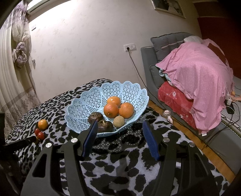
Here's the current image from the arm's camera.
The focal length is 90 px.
range to the light blue lattice basket at (90, 99): 11.9 inches
range to pixel (152, 79): 50.1 inches
range to the tan fruit at (119, 121): 8.0 inches
range to pixel (124, 44): 45.2 inches
range to pixel (79, 34): 35.6 inches
range to pixel (128, 43): 45.3 inches
